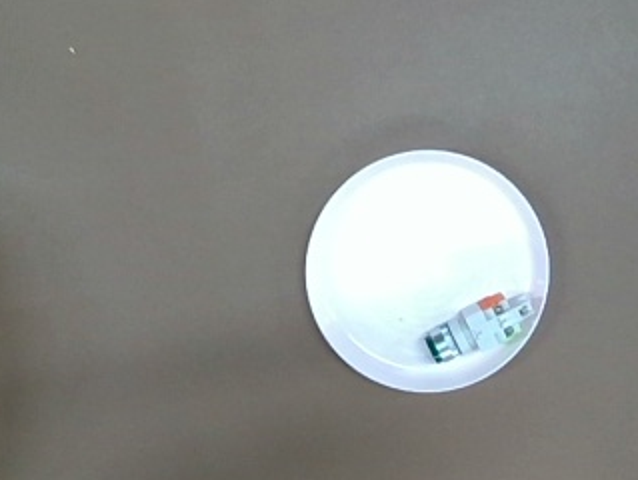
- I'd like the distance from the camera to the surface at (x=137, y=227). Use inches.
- 24.6 inches, roughly.
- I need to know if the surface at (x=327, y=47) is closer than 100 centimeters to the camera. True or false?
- true
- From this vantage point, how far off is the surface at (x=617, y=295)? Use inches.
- Roughly 23.1 inches from the viewpoint.
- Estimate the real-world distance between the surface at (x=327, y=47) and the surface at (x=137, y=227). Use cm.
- Roughly 20.3 centimeters in a straight line.
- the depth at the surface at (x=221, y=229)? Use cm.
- Its depth is about 61.8 centimeters.
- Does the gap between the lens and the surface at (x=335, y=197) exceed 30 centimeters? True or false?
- true
